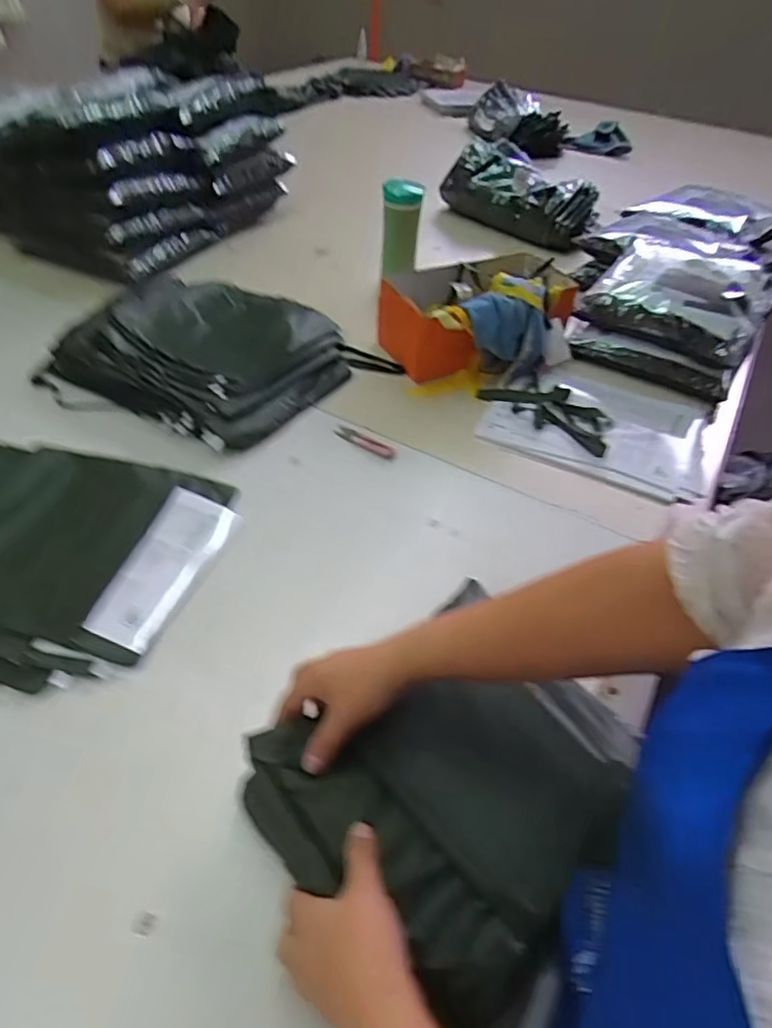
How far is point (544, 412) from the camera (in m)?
0.921
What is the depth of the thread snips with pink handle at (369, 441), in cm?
84.5
